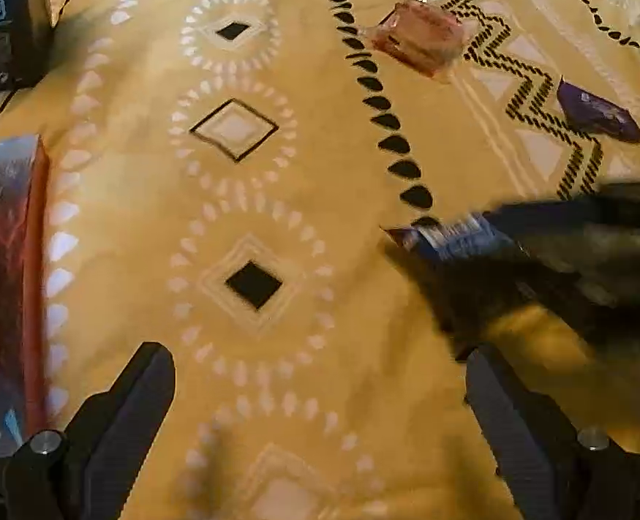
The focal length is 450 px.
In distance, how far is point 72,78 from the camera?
0.240 metres

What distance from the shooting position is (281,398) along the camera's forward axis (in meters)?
0.171

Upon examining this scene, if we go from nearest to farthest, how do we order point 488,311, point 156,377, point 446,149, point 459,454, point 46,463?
point 46,463 → point 156,377 → point 459,454 → point 488,311 → point 446,149

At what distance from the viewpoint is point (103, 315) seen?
178mm

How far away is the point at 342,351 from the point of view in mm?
185

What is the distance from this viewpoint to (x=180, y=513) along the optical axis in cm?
14.2

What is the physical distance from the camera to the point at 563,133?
27.3 cm

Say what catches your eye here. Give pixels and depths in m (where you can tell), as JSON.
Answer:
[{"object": "purple packet", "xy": [600, 109], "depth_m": 0.285}, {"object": "pinkish clear packet", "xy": [420, 36]}, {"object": "dark red pouch", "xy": [7, 219], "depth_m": 0.180}]

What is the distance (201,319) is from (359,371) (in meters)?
0.069

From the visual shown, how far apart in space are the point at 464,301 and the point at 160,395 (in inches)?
5.68

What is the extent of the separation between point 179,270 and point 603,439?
0.568 feet

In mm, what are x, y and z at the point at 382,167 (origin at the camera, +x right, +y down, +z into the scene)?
(34, -50, 239)

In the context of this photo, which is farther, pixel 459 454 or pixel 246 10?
pixel 246 10

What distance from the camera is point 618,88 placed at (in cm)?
31.5

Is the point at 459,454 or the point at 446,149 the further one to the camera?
the point at 446,149

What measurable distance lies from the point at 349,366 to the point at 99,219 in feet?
0.445

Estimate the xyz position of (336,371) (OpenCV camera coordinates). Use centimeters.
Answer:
(0.6, 4.6, 18.0)

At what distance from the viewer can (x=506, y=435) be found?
0.279 feet
